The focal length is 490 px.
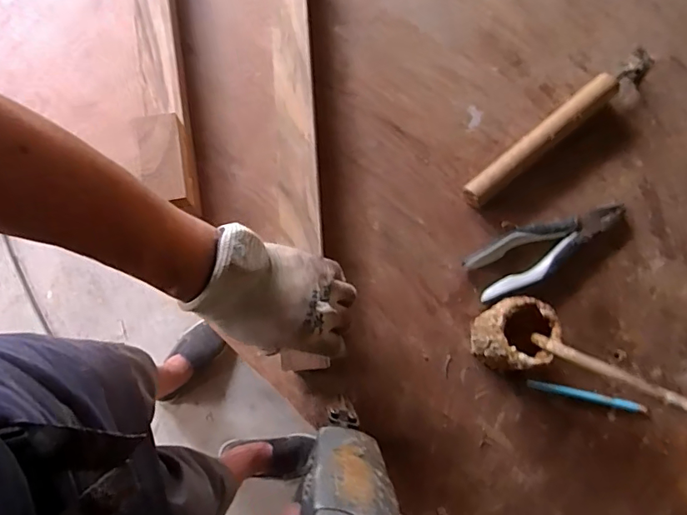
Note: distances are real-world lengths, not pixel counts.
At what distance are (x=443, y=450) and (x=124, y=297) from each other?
46.41 inches

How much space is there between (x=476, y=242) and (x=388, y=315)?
0.140m

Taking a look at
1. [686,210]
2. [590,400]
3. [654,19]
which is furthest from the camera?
[654,19]

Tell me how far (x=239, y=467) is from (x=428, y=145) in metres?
0.947

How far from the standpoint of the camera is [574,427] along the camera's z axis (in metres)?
0.533

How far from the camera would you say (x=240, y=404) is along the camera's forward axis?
134.0cm

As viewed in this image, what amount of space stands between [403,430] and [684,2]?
684 millimetres

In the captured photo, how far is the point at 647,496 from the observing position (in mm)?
522

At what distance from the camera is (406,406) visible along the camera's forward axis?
0.537m

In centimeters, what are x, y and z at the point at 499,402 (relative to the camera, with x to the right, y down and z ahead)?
(17.3, 16.0, 54.1)

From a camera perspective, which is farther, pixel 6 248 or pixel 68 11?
pixel 6 248

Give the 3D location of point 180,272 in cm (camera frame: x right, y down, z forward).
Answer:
(-12.4, 1.2, 37.1)

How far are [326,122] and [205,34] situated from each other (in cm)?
21.2

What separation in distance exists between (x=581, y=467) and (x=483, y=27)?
21.55 inches

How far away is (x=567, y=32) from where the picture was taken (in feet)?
2.125

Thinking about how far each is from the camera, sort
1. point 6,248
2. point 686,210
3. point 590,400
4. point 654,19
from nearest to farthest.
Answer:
point 590,400 < point 686,210 < point 654,19 < point 6,248

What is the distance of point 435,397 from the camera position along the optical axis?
0.538 meters

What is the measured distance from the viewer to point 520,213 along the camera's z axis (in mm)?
593

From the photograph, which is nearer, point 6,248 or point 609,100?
point 609,100

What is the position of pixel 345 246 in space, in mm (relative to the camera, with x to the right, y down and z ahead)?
(3, -14, 586)

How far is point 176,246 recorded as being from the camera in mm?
364

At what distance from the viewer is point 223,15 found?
0.661 metres

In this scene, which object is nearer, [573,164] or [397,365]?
[397,365]
